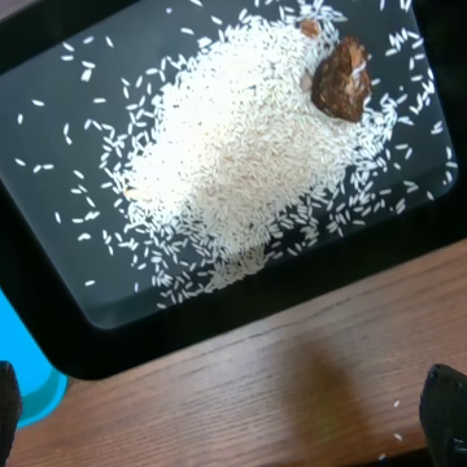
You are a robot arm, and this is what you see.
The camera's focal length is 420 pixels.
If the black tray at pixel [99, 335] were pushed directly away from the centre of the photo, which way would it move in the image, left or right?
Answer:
left
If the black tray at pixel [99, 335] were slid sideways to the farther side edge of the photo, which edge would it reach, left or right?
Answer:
right
